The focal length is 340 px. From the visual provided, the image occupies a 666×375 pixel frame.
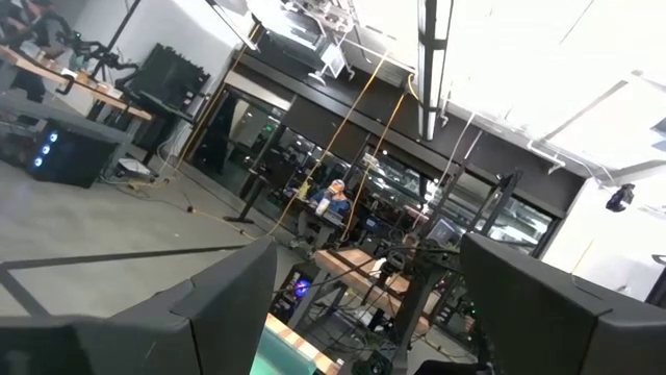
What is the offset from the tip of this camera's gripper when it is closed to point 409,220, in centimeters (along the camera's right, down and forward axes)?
(97.6, 37.8, 444.3)

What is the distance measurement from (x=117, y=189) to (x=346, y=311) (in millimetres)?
2688

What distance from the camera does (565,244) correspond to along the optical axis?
4153mm

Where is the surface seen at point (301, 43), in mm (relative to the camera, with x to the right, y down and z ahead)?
(-475, -1995, 4546)

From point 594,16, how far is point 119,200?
4.29 m

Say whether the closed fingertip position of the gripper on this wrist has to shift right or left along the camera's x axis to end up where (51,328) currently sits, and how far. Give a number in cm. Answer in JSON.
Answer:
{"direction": "left", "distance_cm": 4.1}

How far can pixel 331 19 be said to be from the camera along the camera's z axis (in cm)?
387.5

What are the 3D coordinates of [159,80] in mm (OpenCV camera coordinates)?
(-2058, -1282, 3900)

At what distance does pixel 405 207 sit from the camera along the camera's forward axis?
459.3 cm

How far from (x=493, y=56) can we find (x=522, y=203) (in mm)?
2190

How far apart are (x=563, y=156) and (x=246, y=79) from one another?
452.3cm

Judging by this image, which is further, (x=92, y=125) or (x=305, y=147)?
(x=305, y=147)

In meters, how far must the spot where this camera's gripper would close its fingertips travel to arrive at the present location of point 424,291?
0.66

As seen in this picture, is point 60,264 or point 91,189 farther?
point 91,189

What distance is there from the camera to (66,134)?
2749mm

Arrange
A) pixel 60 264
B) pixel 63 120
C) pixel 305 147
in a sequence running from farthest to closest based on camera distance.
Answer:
pixel 305 147 → pixel 63 120 → pixel 60 264

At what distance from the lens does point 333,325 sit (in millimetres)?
2646

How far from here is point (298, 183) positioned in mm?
4479

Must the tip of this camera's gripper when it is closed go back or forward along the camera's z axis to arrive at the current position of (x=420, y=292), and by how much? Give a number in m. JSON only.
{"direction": "forward", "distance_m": 0.610}

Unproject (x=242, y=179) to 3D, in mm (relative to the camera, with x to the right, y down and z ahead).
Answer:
(-1340, -160, 4841)

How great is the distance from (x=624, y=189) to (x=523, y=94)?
1787 mm

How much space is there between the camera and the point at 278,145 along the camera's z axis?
4.86 meters

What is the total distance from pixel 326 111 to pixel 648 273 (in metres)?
4.49

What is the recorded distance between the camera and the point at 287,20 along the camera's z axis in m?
4.47

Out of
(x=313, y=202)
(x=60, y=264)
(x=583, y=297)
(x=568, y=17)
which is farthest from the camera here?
(x=313, y=202)

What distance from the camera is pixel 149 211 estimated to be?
11.229ft
